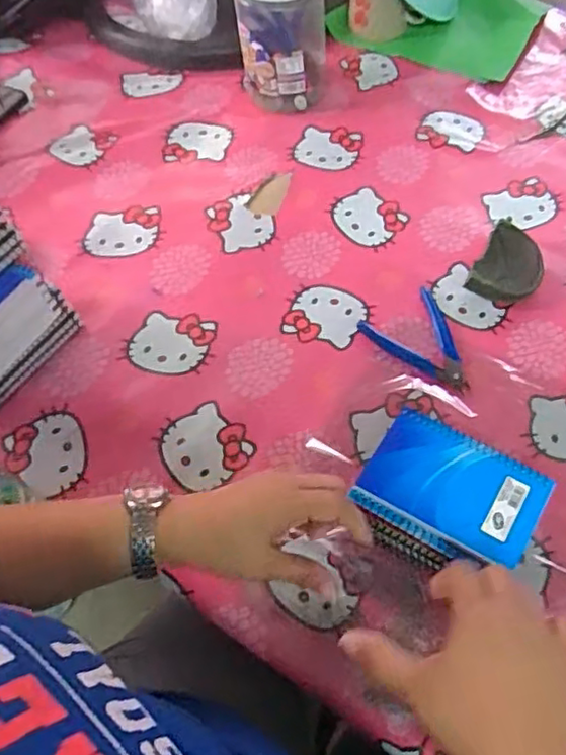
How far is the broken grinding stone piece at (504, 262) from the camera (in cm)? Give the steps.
Edge pixels: (528, 235), (491, 301)
Actual size across the line of sight ~ 7.7 cm
Size in the image = sqrt((528 - 491)**2 + (301 - 235)**2) = 76 px
Focal length ~ 630 px
Distance = focal length * actual size / size in the image = 630 * 7.7 / 76 = 63.8 cm
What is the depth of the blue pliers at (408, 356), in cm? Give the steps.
Edge pixels: (421, 299), (467, 385)
Actual size across the line of sight ~ 9.5 cm
Size in the image = sqrt((467 - 421)**2 + (385 - 299)**2) = 98 px
Distance = focal length * actual size / size in the image = 630 * 9.5 / 98 = 61.1 cm
